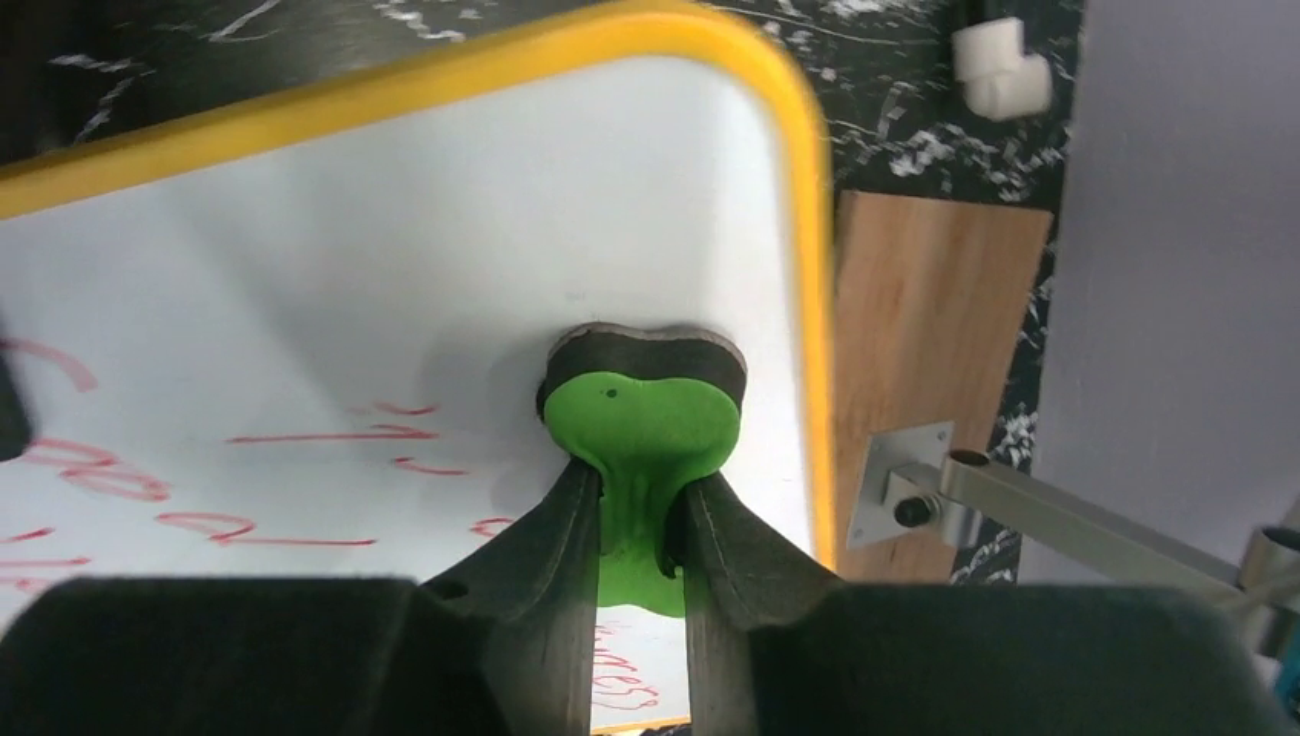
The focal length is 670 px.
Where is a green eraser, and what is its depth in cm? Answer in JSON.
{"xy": [643, 387], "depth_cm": 11.4}
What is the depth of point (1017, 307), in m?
0.542
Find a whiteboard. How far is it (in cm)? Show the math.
Position in the image: (285, 313)
Opposite edges: (13, 366), (795, 296)
Span in the image = √((795 - 13)² + (366 - 296)²) = 785 px
Real span ≈ 14.5 cm
Depth = focal length × real span / span in the image = 670 × 14.5 / 785 = 12.4 cm
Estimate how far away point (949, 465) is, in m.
0.475
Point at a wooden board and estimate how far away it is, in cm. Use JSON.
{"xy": [935, 256], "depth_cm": 47.0}
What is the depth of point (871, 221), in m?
0.429
